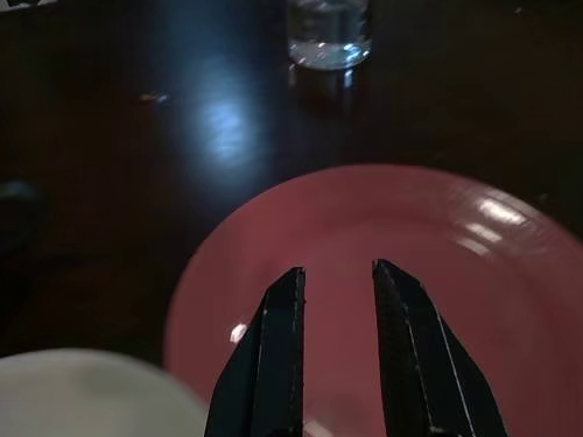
Please report the distance between the lens and pixel (x=273, y=145).
About 0.345 metres.

How far away from the viewer does pixel (x=190, y=57) sit?
About 0.446 metres.

dist pixel (x=273, y=145) to pixel (x=139, y=121)?
About 0.111 metres.

Distance of pixel (x=139, y=121) from the lens?
About 0.373 metres.

What's the range from the camera to pixel (x=386, y=77)?
About 0.419 metres.

what is distance of pixel (x=538, y=265) to the camera
About 0.238 metres.

